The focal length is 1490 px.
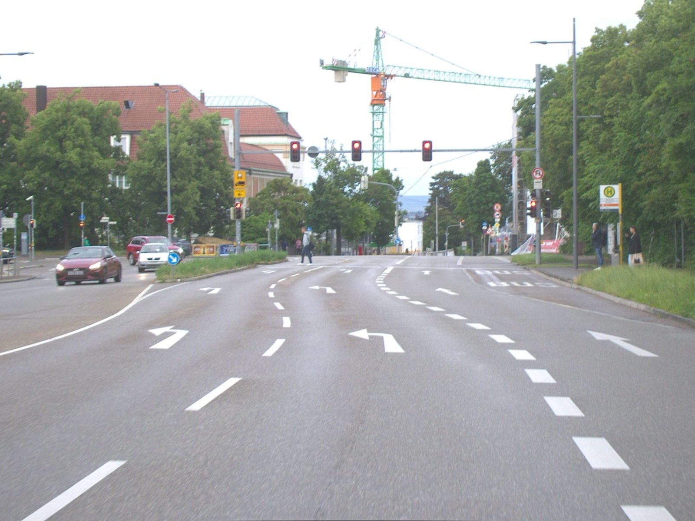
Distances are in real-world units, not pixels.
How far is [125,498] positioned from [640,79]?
6222 centimetres

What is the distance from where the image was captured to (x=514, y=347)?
21.1 m

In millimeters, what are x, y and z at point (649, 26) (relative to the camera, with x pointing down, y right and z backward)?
(-10057, 13048, -64397)

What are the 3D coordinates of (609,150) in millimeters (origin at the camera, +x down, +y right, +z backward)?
(-4706, 11297, -64202)

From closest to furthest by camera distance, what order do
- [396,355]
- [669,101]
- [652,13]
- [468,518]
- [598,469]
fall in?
[468,518]
[598,469]
[396,355]
[669,101]
[652,13]

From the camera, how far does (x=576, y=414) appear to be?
13490mm

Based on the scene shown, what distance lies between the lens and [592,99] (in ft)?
239

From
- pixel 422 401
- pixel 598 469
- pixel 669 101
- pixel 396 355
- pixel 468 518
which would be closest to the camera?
pixel 468 518

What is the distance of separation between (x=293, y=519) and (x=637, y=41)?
2791 inches

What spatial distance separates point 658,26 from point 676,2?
10673mm

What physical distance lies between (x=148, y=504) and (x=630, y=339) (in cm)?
1553

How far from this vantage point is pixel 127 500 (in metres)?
8.76

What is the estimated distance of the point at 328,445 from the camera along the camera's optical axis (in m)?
11.2

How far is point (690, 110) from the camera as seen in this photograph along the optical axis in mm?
53910

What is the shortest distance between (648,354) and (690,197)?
117ft

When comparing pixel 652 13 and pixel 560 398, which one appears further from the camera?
pixel 652 13

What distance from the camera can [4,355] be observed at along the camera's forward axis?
63.0 feet

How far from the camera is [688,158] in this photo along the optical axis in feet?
170

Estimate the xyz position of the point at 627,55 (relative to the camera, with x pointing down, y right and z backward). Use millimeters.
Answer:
(-10161, 13970, -74388)

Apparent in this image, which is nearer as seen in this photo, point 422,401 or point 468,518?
point 468,518

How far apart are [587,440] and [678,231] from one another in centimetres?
5077

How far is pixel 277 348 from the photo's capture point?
20.3 meters

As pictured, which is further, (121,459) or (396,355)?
(396,355)
